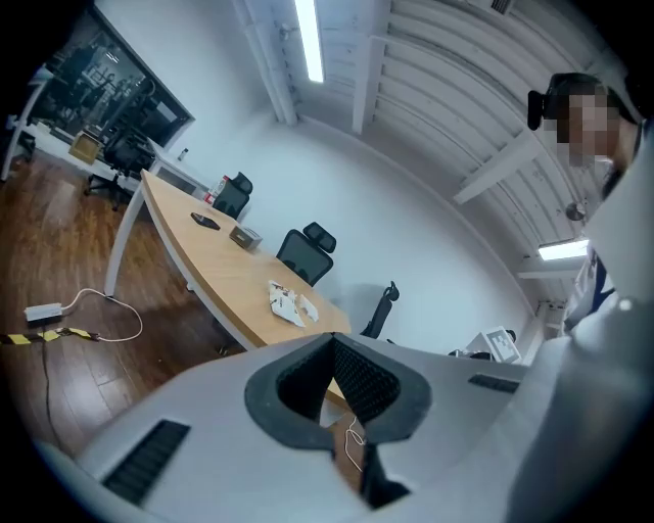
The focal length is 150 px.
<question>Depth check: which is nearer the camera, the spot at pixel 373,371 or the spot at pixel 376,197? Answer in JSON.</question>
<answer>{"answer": "spot at pixel 373,371"}</answer>
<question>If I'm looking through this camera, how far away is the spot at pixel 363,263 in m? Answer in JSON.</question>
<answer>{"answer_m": 1.88}</answer>
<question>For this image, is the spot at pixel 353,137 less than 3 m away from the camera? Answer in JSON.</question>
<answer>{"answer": true}</answer>
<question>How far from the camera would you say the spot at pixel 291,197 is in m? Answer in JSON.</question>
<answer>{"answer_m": 2.00}</answer>
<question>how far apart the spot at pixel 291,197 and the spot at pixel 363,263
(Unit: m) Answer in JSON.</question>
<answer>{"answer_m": 1.30}</answer>
